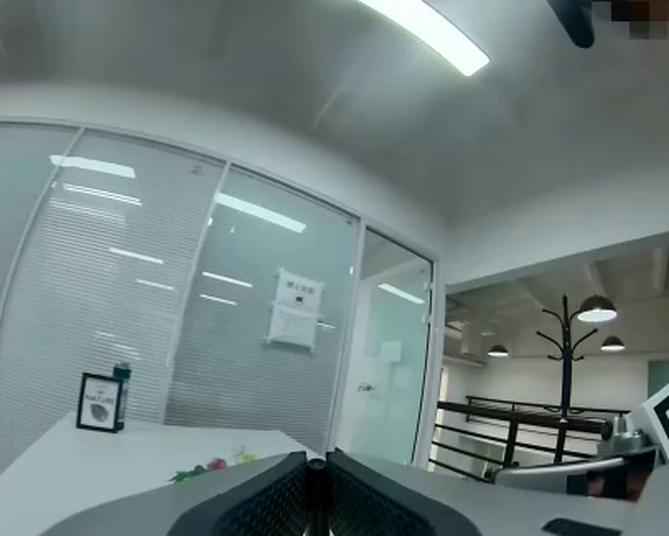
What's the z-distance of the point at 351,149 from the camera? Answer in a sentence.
In this image, the depth of the point at 351,149 is roughly 234.1 centimeters.
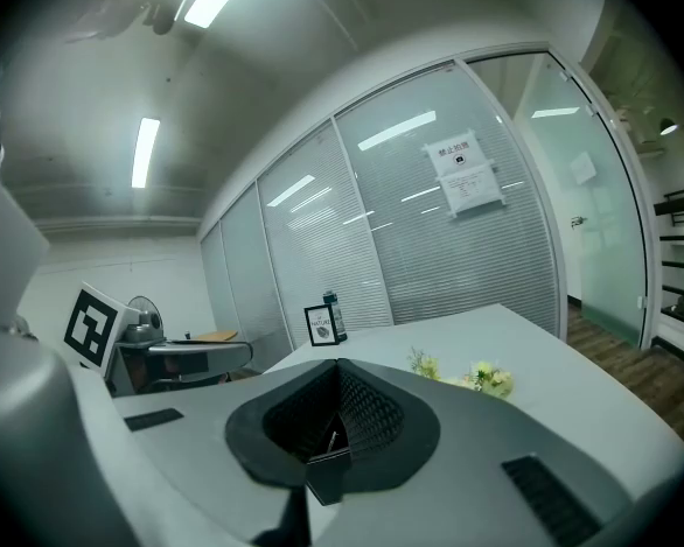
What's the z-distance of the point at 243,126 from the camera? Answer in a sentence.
In this image, the depth of the point at 243,126 is roughly 186.0 centimeters.
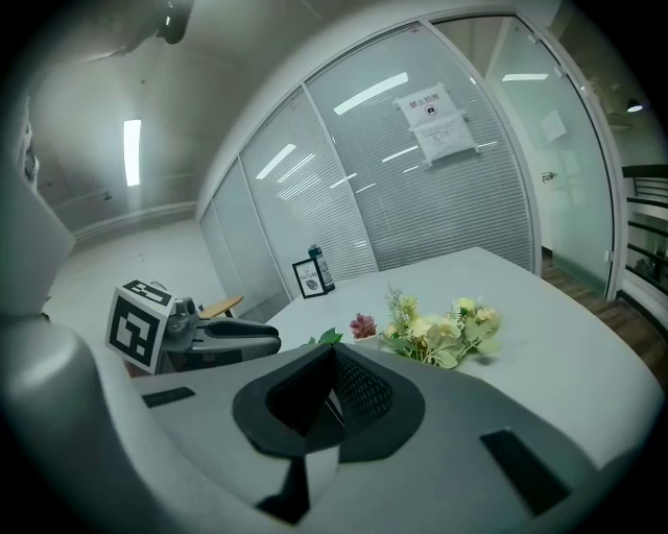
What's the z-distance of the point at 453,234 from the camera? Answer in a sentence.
In this image, the depth of the point at 453,234 is roughly 81.4 centimeters.
